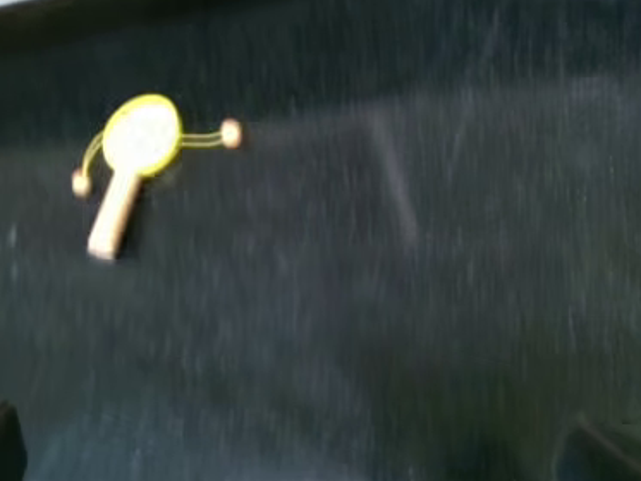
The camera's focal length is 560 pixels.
> is the wooden handle at [110, 222] left of the jaws
(Y/N)
Y
> How far is it, along the gripper's heading, from the fingertips to the wooden handle at [110, 222]? A rough figure will do.
21 centimetres
